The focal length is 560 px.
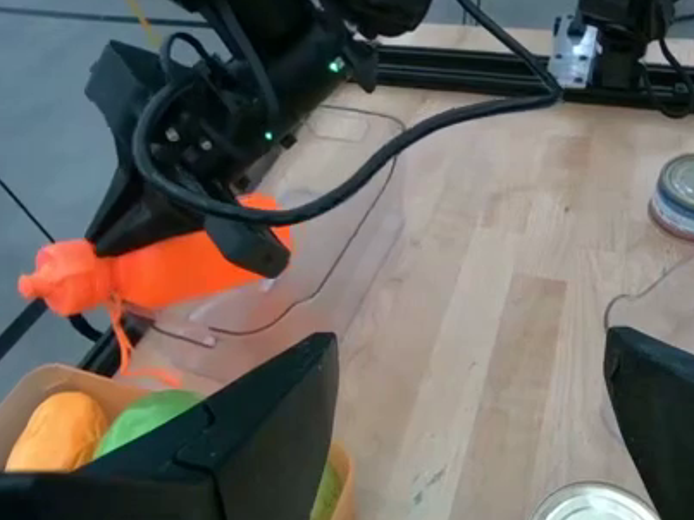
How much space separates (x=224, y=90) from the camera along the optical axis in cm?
32.4

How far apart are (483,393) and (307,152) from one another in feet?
1.178

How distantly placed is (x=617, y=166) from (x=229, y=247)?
426mm

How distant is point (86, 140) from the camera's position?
2222 mm

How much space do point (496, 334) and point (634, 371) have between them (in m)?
0.364

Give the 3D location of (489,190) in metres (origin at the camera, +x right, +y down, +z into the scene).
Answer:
(0.146, -0.071, 0.556)

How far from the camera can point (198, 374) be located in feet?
1.548

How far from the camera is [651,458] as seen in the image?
0.083 meters

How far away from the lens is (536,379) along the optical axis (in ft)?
1.340

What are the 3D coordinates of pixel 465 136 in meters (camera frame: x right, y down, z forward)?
(0.136, -0.141, 0.623)

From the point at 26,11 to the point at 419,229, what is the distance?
3.299m

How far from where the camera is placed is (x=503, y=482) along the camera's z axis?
0.364 m

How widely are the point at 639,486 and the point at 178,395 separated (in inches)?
11.71

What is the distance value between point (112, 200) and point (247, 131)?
0.099 meters

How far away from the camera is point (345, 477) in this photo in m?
0.334

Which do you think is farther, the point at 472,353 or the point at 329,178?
the point at 329,178

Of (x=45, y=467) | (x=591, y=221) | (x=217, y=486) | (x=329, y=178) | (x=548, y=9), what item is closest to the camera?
(x=217, y=486)

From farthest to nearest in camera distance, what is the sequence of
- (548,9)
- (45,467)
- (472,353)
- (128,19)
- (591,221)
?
(128,19), (548,9), (591,221), (472,353), (45,467)

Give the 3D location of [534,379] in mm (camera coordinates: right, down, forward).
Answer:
(142, 91, 409)

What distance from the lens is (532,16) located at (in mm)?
2202

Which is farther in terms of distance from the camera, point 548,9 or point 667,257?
point 548,9

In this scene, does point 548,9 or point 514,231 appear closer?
point 514,231

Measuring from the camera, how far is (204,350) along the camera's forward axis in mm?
487
